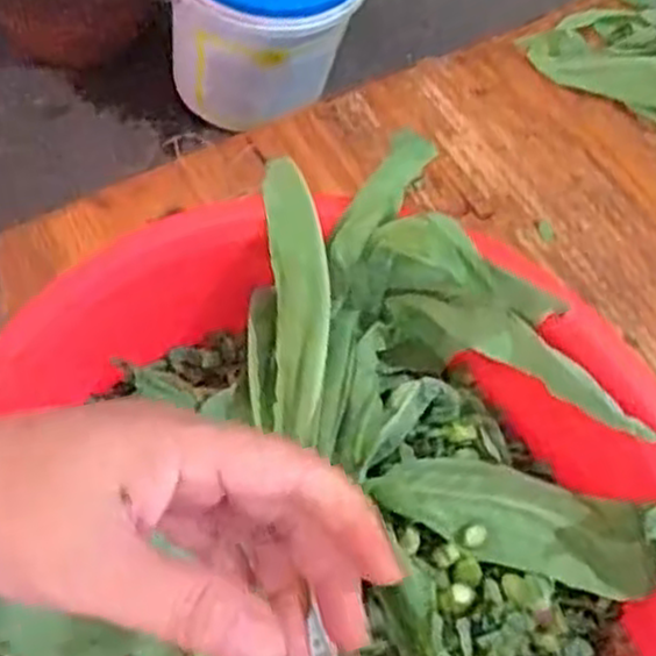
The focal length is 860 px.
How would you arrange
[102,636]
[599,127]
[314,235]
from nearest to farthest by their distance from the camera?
[102,636], [314,235], [599,127]

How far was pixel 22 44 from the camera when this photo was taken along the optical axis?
126.7 cm

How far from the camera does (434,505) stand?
1.202ft

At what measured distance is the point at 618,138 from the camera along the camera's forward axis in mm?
552

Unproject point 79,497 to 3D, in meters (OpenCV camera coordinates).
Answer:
(-0.067, 0.044, 0.228)

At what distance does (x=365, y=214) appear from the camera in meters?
0.39

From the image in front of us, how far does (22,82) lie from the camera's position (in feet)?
3.94

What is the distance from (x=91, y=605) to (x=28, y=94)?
3.660ft

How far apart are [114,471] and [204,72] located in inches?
37.14

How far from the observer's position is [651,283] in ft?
1.69

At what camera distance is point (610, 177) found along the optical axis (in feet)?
1.78

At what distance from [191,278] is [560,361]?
16.4 centimetres

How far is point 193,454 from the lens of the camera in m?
0.24

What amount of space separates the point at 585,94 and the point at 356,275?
25.7 cm

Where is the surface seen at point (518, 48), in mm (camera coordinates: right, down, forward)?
(124, -187, 571)

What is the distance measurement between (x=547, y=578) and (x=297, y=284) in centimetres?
15.4

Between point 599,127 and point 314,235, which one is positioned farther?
point 599,127

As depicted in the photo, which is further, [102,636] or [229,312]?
[229,312]

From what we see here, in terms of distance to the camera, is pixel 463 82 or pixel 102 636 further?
pixel 463 82

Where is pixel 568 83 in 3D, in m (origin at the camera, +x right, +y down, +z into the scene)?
(0.154, -0.161, 0.569)

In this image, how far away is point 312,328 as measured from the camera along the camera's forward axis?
395mm

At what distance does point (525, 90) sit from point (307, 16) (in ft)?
1.64

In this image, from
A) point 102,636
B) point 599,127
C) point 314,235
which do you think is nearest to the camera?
point 102,636
